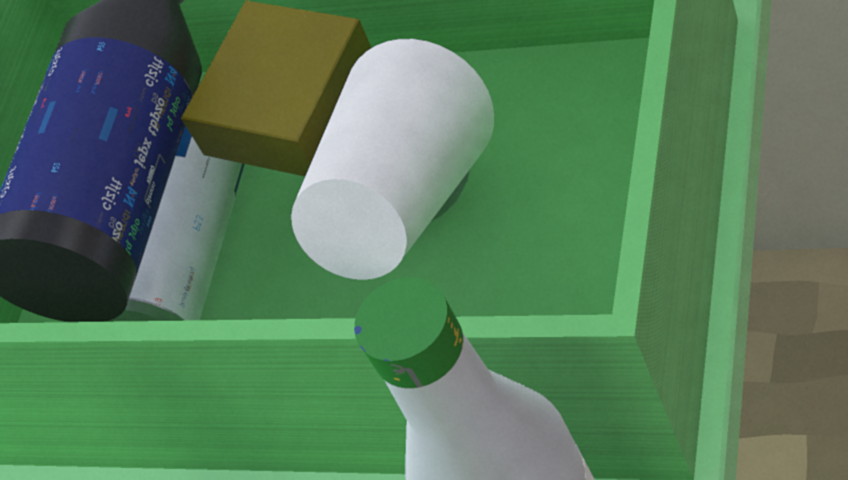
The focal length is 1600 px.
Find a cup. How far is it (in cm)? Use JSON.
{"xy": [391, 156], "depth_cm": 65.6}
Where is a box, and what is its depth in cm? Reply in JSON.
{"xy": [274, 86], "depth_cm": 75.0}
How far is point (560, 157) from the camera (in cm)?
80.4
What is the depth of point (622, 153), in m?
0.793
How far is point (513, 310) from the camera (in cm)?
76.0
